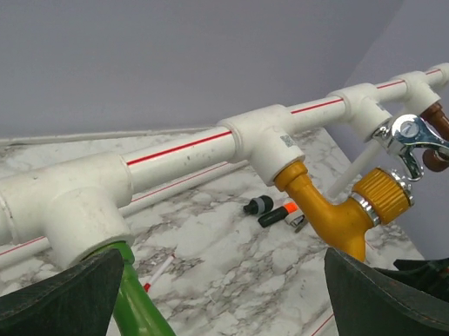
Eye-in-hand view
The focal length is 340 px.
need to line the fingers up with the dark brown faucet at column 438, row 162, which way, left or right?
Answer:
right
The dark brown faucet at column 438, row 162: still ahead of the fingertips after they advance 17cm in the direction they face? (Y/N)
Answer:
Y
